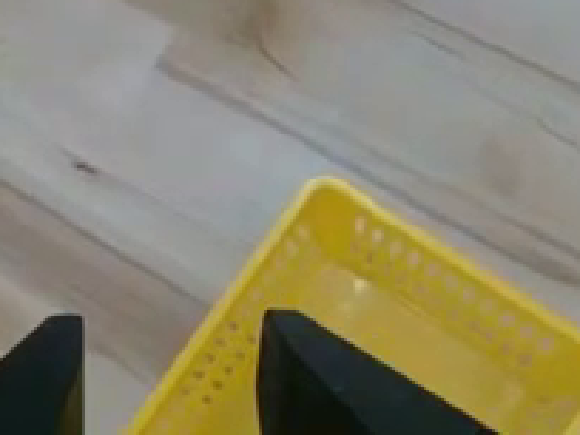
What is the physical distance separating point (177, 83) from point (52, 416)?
1.113 feet

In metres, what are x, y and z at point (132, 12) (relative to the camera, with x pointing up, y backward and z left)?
(0.093, -0.415, 0.072)

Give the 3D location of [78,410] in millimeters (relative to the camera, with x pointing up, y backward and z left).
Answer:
(-18, -86, 20)

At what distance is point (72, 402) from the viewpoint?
0.271 ft

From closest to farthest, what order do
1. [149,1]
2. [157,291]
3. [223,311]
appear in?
[223,311], [157,291], [149,1]

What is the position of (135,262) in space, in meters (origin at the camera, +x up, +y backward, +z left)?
(-0.019, -0.388, 0.066)

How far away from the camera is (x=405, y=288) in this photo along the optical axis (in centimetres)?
36.1

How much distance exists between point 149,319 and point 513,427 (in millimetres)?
142

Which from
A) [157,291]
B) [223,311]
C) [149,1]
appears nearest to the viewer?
[223,311]

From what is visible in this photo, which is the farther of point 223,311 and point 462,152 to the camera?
point 462,152

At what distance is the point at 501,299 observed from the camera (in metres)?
0.321

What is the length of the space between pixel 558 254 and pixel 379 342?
73mm

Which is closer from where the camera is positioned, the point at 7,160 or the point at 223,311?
the point at 223,311

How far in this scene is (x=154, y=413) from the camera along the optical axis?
318mm

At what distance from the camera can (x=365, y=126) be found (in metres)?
0.394

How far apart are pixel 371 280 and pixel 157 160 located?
0.335ft

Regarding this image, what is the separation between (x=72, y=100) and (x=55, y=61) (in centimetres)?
2.2

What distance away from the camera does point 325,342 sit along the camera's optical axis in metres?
0.100

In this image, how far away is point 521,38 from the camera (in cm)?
39.7

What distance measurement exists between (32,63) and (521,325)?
0.770ft

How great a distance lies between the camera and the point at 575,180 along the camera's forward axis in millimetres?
383

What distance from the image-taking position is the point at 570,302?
0.372 meters
